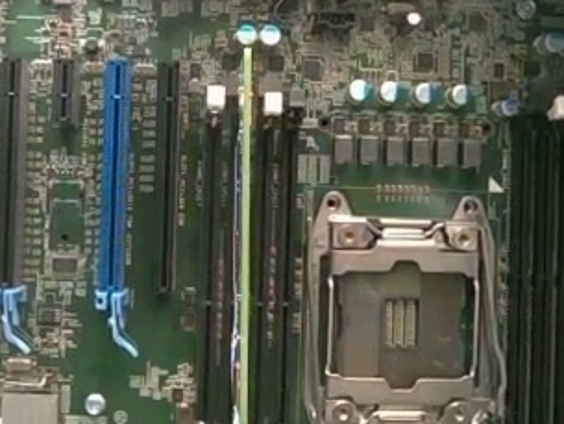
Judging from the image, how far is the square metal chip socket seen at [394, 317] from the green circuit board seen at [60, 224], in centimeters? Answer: 14.1
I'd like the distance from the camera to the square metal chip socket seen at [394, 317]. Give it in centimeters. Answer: 30.5
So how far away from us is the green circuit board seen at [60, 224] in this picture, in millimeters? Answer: 288
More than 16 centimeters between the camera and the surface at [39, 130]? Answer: yes
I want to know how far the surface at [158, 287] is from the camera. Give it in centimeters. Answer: 28.9
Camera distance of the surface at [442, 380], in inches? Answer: 12.0
